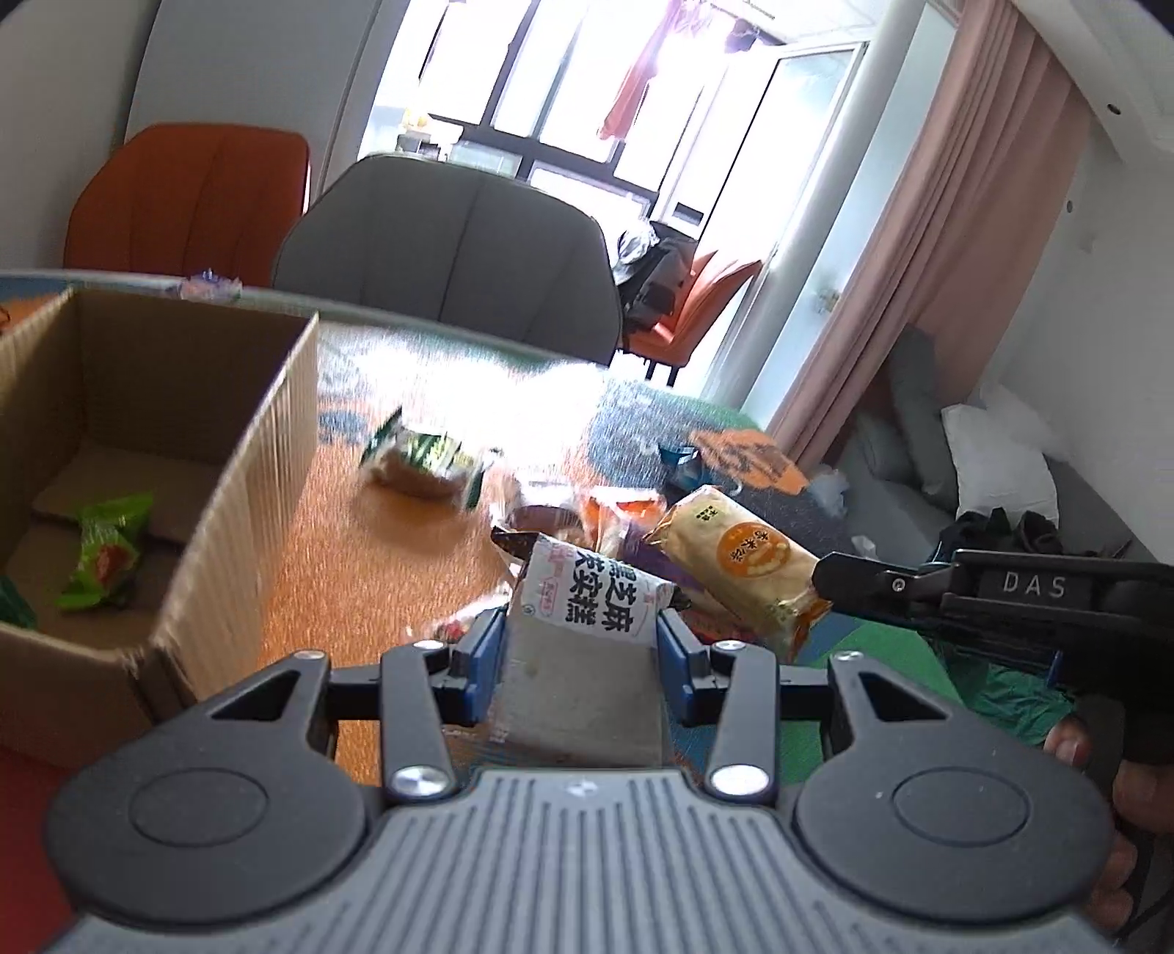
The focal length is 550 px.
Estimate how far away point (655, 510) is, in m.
0.356
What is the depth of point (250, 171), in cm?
62.9
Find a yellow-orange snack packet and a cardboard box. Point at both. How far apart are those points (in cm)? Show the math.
Yellow-orange snack packet: pixel (756, 571), depth ≈ 20.5 cm
Cardboard box: pixel (189, 402), depth ≈ 22.5 cm
Offset in the image plane ≈ 28.0 cm
Depth offset = 22.5 − 20.5 = 2.0 cm
Distance = √(offset in the image plane² + depth offset²) = √(28.0² + 2.0²) = 28.1 cm
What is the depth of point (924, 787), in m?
0.052
